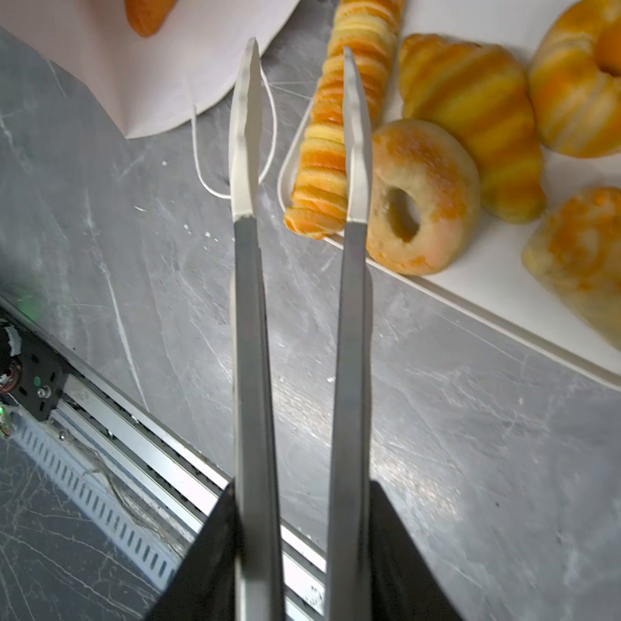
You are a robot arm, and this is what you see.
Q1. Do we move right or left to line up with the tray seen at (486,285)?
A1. right

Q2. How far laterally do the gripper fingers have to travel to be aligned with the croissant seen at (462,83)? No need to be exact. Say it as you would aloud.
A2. ten centimetres right

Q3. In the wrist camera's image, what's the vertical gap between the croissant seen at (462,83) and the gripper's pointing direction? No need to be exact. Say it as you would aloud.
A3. ten centimetres up

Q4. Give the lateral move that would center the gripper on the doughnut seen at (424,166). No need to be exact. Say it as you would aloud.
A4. eight centimetres right

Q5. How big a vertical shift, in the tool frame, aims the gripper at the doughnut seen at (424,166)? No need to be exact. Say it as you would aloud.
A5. six centimetres up

